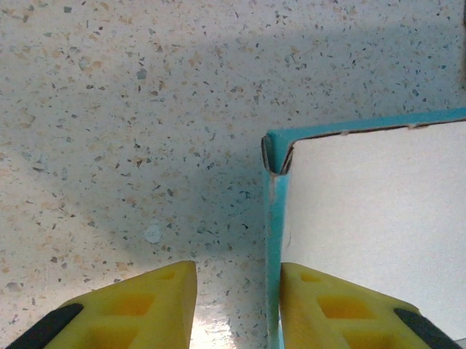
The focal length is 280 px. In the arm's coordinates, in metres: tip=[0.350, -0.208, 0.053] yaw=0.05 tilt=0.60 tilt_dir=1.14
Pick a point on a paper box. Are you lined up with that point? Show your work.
Paper box: pixel (365, 195)
Spot straight below the gripper: (211, 252)
Gap right in the image ≈ 0.072 m
Gap up in the image ≈ 0.025 m
Image right, in the arm's axes = (cos(yaw), sin(yaw)) = (cos(0.05), sin(0.05)) = (0.999, 0.050)
Image up, in the arm's axes = (-sin(yaw), cos(yaw)) = (-0.050, 0.999)
Move = gap right × image right + gap up × image up = 0.072 × (0.999, 0.050) + 0.025 × (-0.050, 0.999) = (0.071, 0.029) m
New position = tip + move = (0.350, -0.208) + (0.071, 0.029) = (0.421, -0.179) m
Distance to move = √(0.071² + 0.029²) = 0.077 m
Lined up (within 0.02 m)? 0.077 ≥ 0.02, so no
